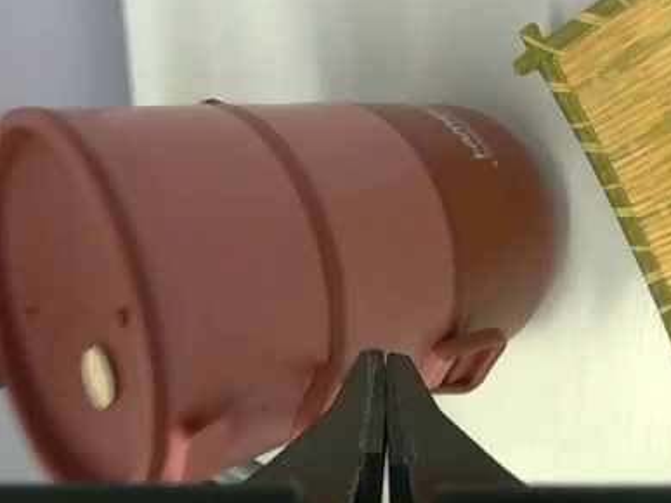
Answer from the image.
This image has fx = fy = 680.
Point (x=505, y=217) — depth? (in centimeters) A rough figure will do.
30 cm or so.
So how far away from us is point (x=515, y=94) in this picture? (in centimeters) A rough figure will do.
The depth is 35 cm.
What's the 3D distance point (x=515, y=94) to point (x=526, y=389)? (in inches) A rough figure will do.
My estimate is 6 in.
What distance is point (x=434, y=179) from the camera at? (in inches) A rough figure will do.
11 in, roughly.
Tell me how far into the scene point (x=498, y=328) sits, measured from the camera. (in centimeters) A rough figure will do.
29 cm or so.
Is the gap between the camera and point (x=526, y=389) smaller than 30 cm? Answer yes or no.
No
